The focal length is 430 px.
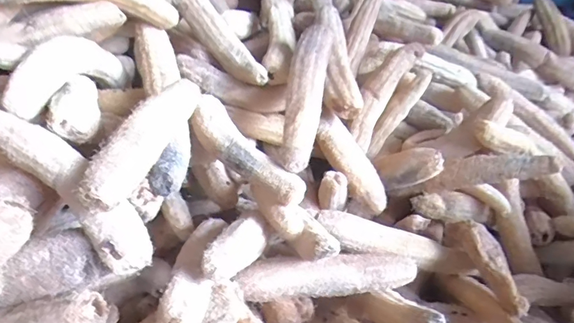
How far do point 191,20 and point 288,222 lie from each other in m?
0.547

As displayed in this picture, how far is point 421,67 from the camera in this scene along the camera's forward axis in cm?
125.3

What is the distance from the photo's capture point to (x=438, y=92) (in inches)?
51.13

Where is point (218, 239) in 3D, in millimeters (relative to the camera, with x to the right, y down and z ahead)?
(-103, 117, 641)

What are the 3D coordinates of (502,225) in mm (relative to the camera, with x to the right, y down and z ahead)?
(509, 151, 1013)

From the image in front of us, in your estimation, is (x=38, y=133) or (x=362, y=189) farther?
(x=362, y=189)

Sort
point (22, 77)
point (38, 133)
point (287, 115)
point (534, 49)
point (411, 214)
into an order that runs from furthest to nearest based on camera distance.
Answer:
1. point (534, 49)
2. point (411, 214)
3. point (287, 115)
4. point (22, 77)
5. point (38, 133)

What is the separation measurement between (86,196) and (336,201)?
56.9cm

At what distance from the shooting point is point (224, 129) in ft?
2.616

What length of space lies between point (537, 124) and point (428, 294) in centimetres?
70.0

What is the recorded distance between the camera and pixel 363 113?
1.026 m

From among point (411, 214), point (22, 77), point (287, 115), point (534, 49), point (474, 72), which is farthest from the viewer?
point (534, 49)

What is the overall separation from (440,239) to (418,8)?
1293 mm

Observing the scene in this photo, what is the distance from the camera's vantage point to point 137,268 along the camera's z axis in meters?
0.589

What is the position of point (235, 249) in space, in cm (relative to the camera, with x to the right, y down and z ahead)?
(-7.8, 13.5, 65.2)

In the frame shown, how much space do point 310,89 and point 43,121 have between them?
0.473 metres

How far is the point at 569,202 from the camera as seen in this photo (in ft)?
3.591

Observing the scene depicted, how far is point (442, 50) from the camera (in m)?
1.524

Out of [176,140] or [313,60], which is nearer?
[176,140]

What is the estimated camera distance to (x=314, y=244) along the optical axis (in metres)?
0.652

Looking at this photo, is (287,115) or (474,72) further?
(474,72)

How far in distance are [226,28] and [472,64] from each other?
31.78 inches

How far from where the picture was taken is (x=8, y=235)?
0.534 metres
